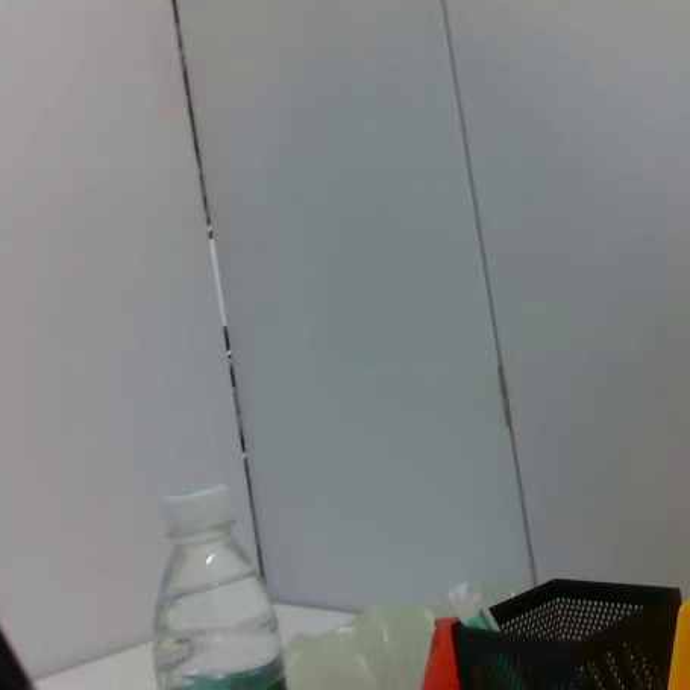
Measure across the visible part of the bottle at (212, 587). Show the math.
True size ≈ 4.8 cm
Endpoints: (161, 587), (264, 587)
Size in the image = 264 − 161 = 103 px
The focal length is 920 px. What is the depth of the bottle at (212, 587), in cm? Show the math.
Depth = focal length × true size / size in the image = 920 × 4.8 / 103 = 42.9 cm
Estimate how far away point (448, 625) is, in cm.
52.4
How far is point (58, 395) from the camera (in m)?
0.869
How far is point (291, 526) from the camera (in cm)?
93.8
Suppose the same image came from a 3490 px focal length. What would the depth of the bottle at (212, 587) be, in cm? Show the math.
Depth = focal length × true size / size in the image = 3490 × 4.8 / 103 = 162.6 cm
